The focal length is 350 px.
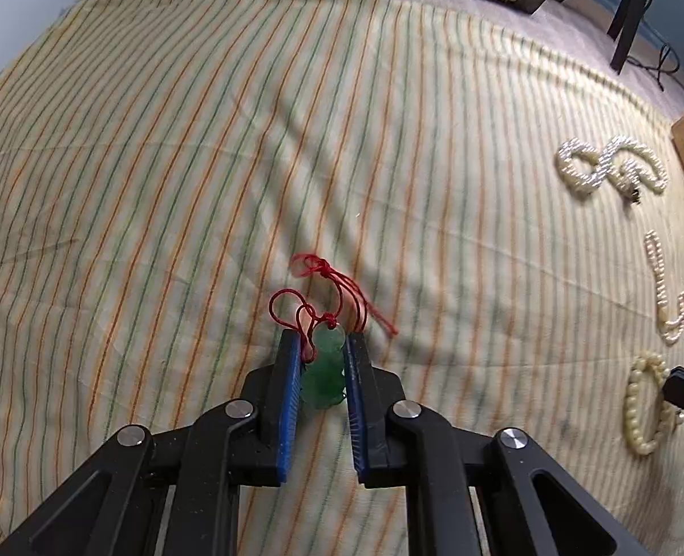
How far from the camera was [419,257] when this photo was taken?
146mm

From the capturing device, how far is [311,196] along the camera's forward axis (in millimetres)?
144

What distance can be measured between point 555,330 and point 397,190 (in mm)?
103

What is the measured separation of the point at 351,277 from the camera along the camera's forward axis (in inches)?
5.47

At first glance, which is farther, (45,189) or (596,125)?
(596,125)

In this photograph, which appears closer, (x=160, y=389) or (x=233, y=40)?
(x=160, y=389)

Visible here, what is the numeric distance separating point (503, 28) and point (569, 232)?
7.12 inches

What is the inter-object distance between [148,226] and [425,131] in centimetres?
13.9

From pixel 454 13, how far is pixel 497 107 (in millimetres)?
102

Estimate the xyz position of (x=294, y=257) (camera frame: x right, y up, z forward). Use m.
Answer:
(-0.019, 0.008, 0.137)

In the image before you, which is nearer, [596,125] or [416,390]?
[416,390]

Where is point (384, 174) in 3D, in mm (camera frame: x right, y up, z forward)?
(20, 46, 153)

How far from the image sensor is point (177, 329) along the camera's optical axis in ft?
0.407

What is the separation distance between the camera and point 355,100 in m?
0.163

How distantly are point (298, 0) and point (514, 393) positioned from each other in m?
0.262

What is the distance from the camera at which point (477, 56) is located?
190 mm

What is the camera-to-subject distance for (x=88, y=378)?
0.112 m

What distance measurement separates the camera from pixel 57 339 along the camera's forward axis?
112 mm

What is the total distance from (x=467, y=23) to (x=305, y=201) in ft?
0.665

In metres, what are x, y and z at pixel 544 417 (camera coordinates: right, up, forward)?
(0.096, -0.067, 0.138)

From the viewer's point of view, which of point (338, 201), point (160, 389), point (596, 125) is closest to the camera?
point (160, 389)

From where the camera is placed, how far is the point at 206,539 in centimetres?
4.3

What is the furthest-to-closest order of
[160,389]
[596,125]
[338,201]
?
[596,125] → [338,201] → [160,389]
